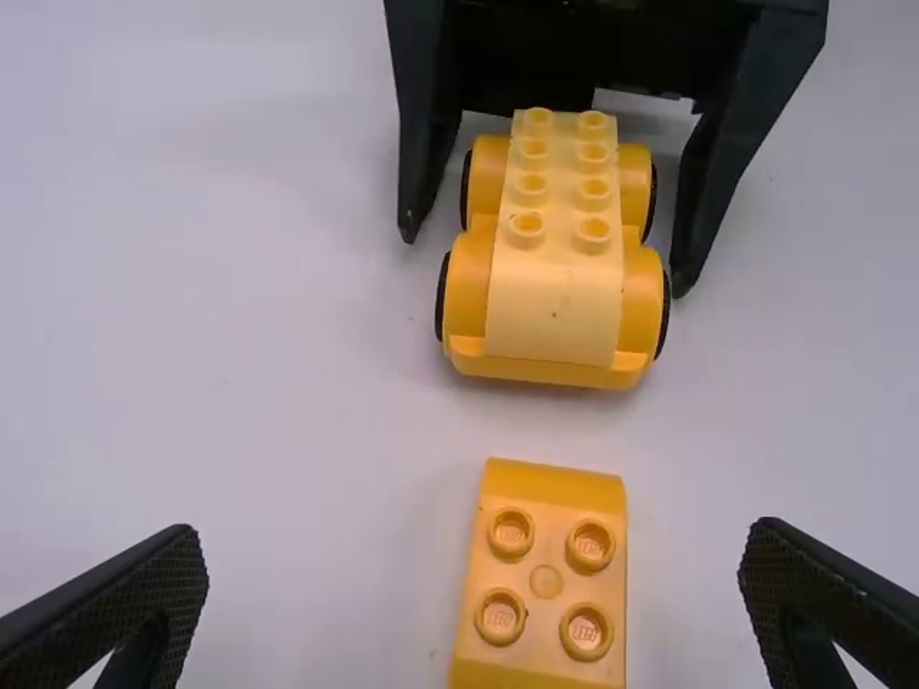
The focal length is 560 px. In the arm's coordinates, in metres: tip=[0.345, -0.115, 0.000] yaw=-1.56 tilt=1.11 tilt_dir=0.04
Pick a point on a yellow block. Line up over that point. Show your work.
Yellow block: pixel (543, 603)
Spot straight below the gripper: (481, 584)
Offset right in the image ≈ 0.012 m
Offset up in the image ≈ -0.003 m
Image right, in the arm's axes = (cos(yaw), sin(yaw)) = (cos(-1.56), sin(-1.56)) = (0.011, -1.000)
Image up, in the arm's axes = (-sin(yaw), cos(yaw)) = (1.000, 0.011)
Move = offset right × image right + offset up × image up = 0.012 × (0.011, -1.000) + (-0.003) × (1.000, 0.011) = (-0.003, -0.012) m
New position = tip + move = (0.345, -0.115) + (-0.003, -0.012) = (0.342, -0.127) m
Length of the move = √((-0.003)² + (-0.012)²) = 0.012 m
Already lined up (within 0.02 m)? 0.012 < 0.02, so yes
